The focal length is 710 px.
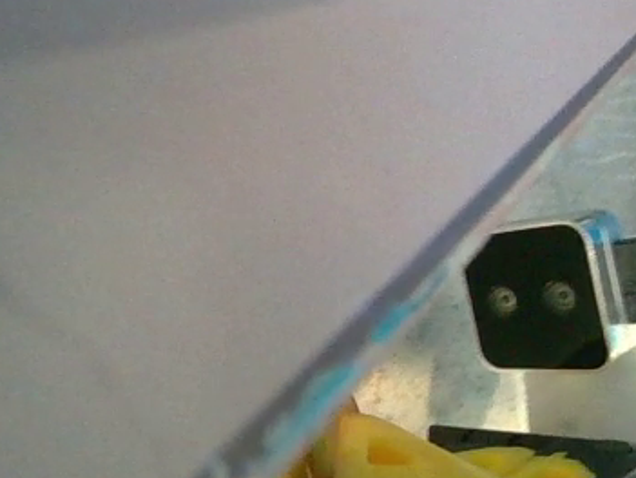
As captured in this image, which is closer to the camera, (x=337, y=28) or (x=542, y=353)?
(x=337, y=28)

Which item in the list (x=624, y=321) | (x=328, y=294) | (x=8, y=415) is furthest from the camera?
(x=624, y=321)

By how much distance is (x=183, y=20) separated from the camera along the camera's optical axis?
0.201 feet

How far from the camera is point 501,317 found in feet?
0.682

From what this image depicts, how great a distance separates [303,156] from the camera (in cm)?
7.0

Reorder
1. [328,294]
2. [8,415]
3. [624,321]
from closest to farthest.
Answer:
[8,415] < [328,294] < [624,321]

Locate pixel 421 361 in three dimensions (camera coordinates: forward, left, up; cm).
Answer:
(23.9, -3.5, -4.1)

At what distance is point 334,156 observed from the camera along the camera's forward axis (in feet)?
0.239

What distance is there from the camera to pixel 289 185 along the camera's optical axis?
6.8 centimetres

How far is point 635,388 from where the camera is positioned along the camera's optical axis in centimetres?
19.6

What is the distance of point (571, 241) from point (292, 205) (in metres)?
0.141

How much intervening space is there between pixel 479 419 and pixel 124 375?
0.246 m

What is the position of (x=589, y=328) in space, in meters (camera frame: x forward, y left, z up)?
(0.191, -0.073, -0.024)

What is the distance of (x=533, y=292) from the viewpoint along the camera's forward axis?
200 millimetres

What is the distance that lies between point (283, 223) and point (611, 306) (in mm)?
149

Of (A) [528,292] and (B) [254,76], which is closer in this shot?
(B) [254,76]

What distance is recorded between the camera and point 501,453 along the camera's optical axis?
178 mm

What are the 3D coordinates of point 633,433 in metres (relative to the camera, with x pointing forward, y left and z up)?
(0.197, -0.087, -0.054)

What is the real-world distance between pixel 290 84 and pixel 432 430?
0.561 ft

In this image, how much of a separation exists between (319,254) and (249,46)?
2.1cm

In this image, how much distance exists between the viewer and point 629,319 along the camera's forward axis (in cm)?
19.2

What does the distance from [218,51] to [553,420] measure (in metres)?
0.182
